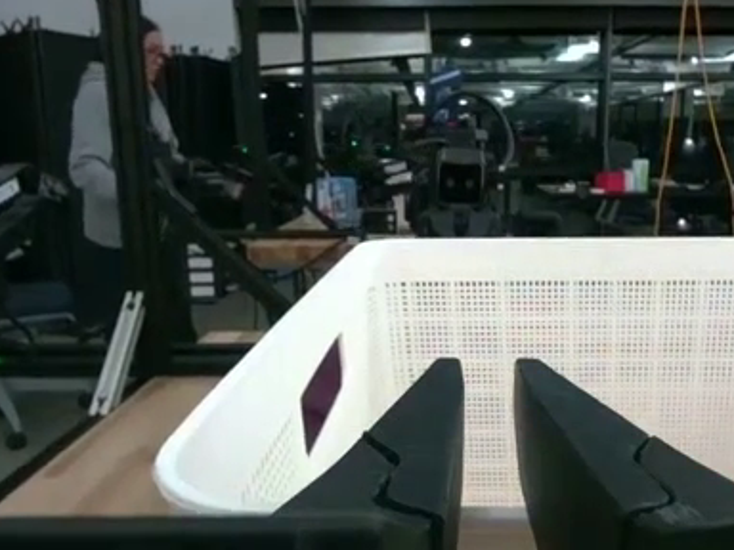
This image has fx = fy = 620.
Tell which is farther away: the surface at 381,287 or the surface at 713,495. Answer: surface at 381,287
Depth comparison between the surface at 176,277 and the surface at 545,306: which is farther? Answer: surface at 176,277
The surface at 169,325 — depth, in inches? A rough figure will do. Just the number. Answer: 32
How far from the camera would you say the surface at 109,94 is, in inches? A rough figure will do. Just the number. Answer: 29
distance camera the surface at 453,438
[inches] A rough figure will do. Just the number. Answer: 3
I'd like to know the distance between the surface at 545,306 and the surface at 169,325. [inches] A rough figure will do. Just the number. Answer: 23
